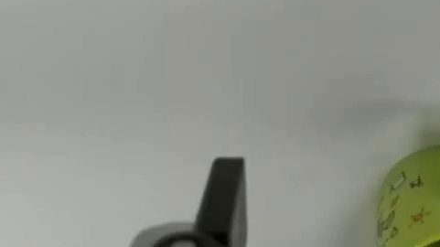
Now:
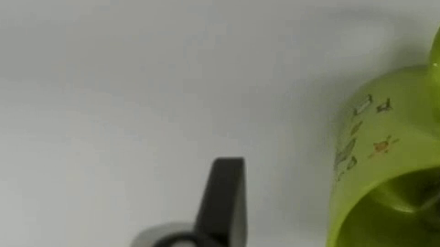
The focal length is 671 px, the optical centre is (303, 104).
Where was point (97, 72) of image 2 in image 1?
[173, 163]
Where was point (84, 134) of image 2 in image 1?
[162, 214]
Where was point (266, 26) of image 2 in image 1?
[314, 119]
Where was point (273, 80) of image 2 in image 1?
[320, 162]
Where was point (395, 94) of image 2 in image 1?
[425, 172]
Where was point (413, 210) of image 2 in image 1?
out of view
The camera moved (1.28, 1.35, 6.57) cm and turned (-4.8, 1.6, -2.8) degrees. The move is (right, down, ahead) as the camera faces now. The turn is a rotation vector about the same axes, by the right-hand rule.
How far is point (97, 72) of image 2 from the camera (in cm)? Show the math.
Match in image 1: (173, 163)
Lens distortion: small
Without the rotation = (173, 163) rotated by (4.8, -1.6, 2.8) degrees = (153, 100)
Parallax in x = 153 − 97 = 56 px
Pixels from centre = 153 − 303 = -150 px
Depth = (focal length × move right − pixels from centre × move ahead) / parallax = (671 × 1.28 − (-150) × 6.57) / 56 = (858.88 − (-985.5)) / 56 = 1844.38 / 56 = 32.9 cm
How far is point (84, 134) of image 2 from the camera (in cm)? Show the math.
Match in image 1: (162, 214)
Lens distortion: small
Without the rotation = (162, 214) rotated by (4.8, -1.6, 2.8) degrees = (140, 150)
Parallax in x = 140 − 84 = 56 px
Pixels from centre = 140 − 303 = -163 px
Depth = (focal length × move right − pixels from centre × move ahead) / parallax = (671 × 1.28 − (-163) × 6.57) / 56 = (858.88 − (-1070.91)) / 56 = 1929.79 / 56 = 34.5 cm
